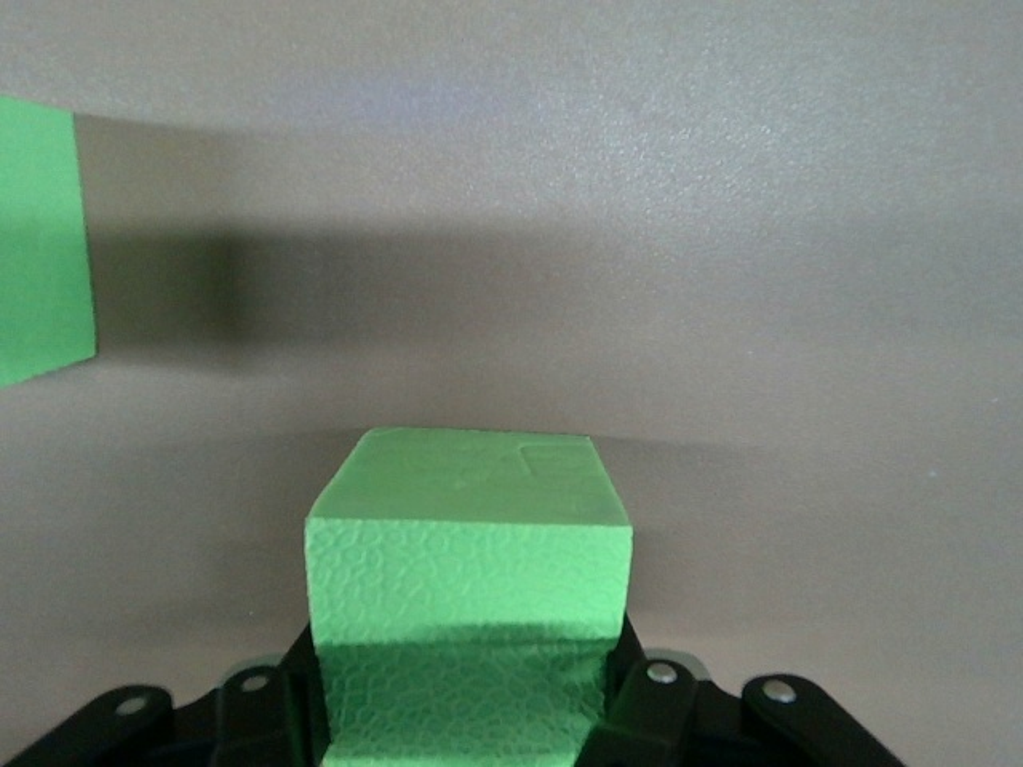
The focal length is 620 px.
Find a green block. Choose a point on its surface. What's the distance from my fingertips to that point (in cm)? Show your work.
Where the fingertips would meet: pixel (474, 611), depth ~ 16.4 cm
Green block: pixel (470, 552), depth ~ 11.2 cm
Forward = object depth - fingertip depth = 11.2 - 16.4 = -5.2 cm
Right of the fingertips ~ 0.3 cm
Down from the fingertips ~ -3.0 cm
Distance = sqrt(forward**2 + right**2 + down**2) = sqrt((-5.2)**2 + 0.3**2 + (-3.0)**2) = 6.0 cm
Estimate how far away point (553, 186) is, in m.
0.150
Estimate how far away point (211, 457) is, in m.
0.170
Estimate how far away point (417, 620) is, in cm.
11.5
